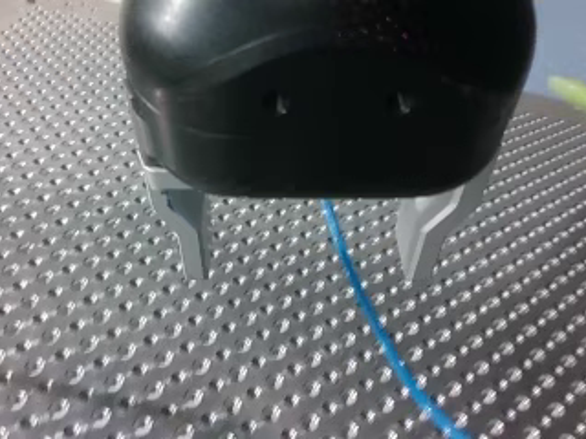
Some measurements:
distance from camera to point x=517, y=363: 34.2cm
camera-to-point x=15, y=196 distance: 36.5cm
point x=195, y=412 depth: 27.0cm
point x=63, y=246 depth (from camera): 33.9cm
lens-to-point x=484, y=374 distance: 32.9cm
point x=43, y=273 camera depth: 32.0cm
